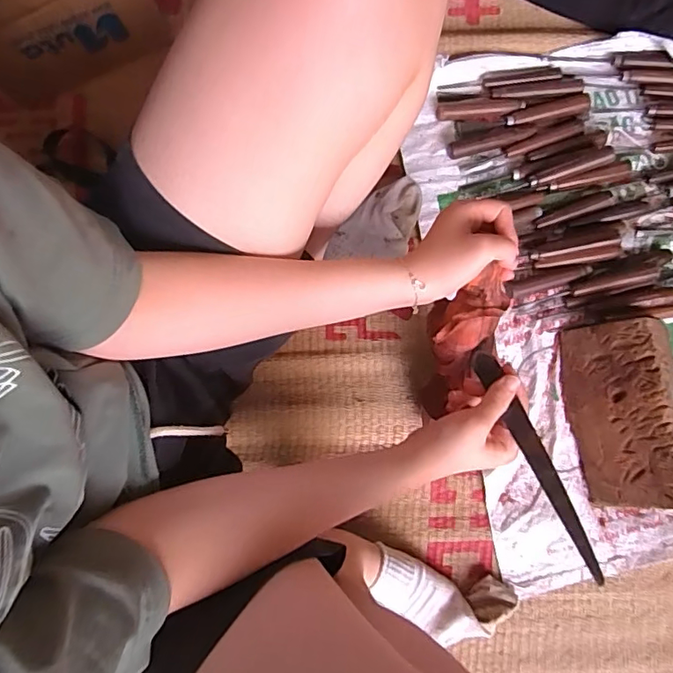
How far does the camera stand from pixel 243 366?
0.447 m

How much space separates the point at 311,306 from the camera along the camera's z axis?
402 mm

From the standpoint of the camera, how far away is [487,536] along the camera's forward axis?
603mm

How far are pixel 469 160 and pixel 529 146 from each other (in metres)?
0.081

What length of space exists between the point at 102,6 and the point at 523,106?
534 mm

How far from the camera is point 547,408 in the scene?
614 millimetres

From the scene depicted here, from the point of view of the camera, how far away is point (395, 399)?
631 mm

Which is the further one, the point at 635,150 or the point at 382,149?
the point at 635,150

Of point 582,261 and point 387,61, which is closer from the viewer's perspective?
point 387,61

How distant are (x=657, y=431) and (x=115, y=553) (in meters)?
0.532

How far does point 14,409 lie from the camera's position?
10.53 inches

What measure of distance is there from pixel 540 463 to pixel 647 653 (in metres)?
0.344

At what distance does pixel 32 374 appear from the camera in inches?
10.63

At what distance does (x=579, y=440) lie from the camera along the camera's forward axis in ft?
1.979

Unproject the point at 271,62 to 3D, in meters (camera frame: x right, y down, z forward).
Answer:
(-0.039, -0.165, 0.304)

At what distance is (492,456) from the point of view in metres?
0.431

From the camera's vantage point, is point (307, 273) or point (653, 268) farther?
point (653, 268)

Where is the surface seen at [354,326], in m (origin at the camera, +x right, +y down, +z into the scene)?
(0.024, -0.014, 0.650)

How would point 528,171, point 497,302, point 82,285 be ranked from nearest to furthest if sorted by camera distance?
point 82,285 → point 497,302 → point 528,171

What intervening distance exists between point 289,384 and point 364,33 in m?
0.428

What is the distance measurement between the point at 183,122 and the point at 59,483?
226 millimetres

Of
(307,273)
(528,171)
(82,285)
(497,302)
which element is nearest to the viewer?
(82,285)

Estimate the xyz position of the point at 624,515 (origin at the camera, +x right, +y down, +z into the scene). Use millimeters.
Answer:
(336, 208, 593)
